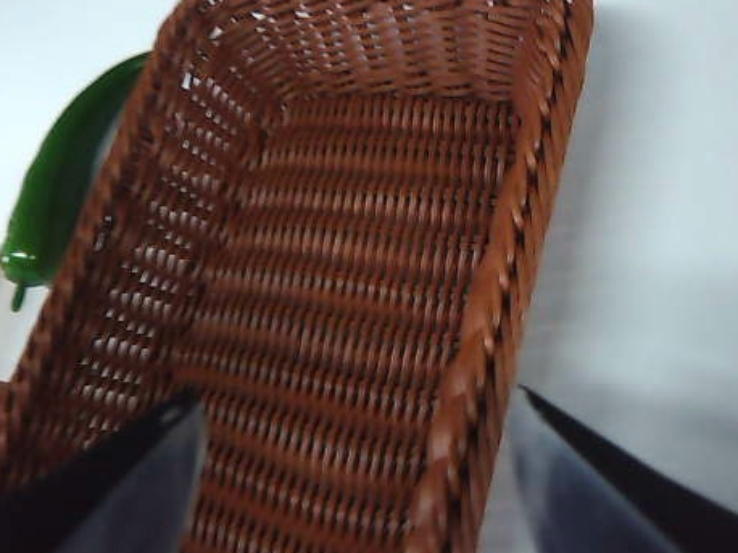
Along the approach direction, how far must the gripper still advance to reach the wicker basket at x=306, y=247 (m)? About 0.199 metres, forward only.
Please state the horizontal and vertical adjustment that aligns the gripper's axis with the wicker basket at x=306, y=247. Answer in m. It's 0.023 metres to the left and 0.037 metres down.
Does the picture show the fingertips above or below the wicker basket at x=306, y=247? In the picture, the fingertips are below the wicker basket at x=306, y=247.
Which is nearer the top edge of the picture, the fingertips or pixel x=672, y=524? The fingertips are nearer the top of the picture than pixel x=672, y=524.
